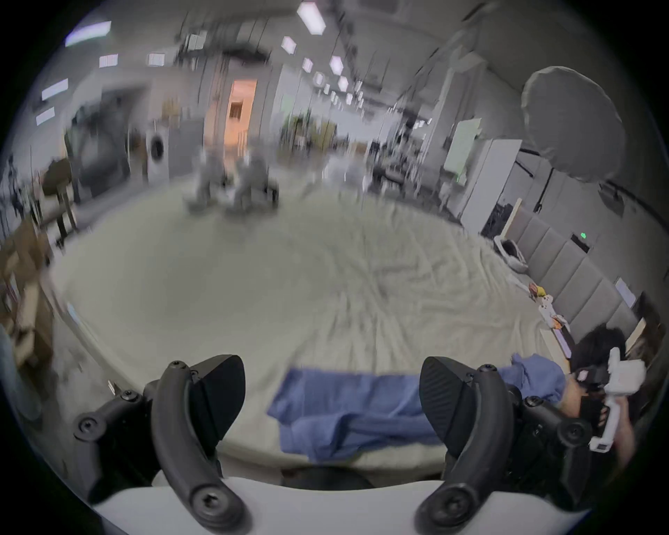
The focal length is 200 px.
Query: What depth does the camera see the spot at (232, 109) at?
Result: 478 cm
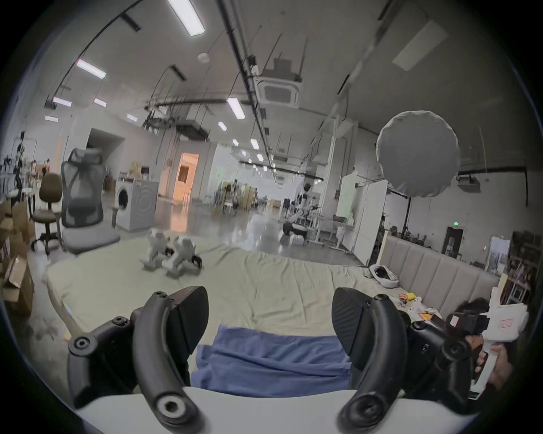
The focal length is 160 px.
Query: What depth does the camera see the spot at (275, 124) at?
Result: 738 cm
